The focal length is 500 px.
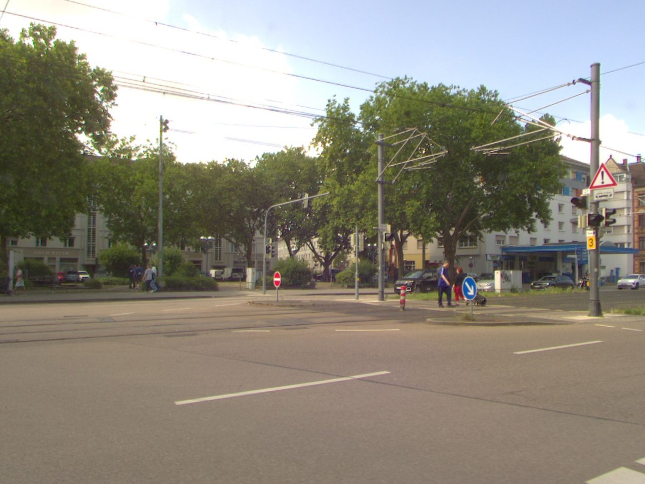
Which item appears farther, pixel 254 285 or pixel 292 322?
pixel 254 285

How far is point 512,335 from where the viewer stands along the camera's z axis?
37.1ft

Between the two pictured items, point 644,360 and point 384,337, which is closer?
point 644,360

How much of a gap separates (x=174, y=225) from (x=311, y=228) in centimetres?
1757

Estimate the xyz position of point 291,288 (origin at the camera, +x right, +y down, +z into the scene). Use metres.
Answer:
(-2.42, 3.49, 38.72)

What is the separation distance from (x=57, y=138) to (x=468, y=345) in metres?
27.2

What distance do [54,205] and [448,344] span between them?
2606 centimetres

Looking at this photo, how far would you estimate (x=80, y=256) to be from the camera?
256 feet

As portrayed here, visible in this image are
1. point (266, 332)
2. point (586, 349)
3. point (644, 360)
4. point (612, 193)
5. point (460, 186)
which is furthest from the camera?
point (460, 186)

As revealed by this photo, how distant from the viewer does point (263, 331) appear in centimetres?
1122

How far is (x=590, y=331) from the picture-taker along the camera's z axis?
12191 millimetres

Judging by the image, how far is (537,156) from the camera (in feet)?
160

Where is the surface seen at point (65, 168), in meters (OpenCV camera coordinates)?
(-14.75, -4.02, 28.32)

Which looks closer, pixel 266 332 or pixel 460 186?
pixel 266 332

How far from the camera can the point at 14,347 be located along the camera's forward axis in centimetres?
871

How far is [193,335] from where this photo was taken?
10461mm

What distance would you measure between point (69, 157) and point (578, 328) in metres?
28.2

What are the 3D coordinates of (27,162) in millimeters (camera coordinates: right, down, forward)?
(-17045, -4383, 28422)

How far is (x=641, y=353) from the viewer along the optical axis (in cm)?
928

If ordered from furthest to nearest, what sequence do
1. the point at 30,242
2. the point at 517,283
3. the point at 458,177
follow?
the point at 30,242, the point at 458,177, the point at 517,283

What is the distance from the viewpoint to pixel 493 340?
10539 mm

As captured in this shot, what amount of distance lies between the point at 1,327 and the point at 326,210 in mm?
59728

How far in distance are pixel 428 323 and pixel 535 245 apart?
70309 millimetres
